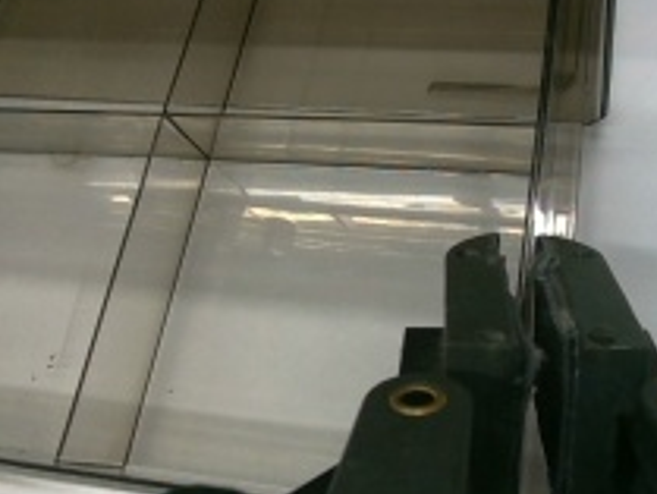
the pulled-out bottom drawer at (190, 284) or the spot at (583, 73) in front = spot at (583, 73)
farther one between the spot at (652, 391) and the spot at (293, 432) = spot at (293, 432)
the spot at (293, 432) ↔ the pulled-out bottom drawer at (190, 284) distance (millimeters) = 39
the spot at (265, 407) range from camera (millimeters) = 131
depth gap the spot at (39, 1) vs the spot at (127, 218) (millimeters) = 35
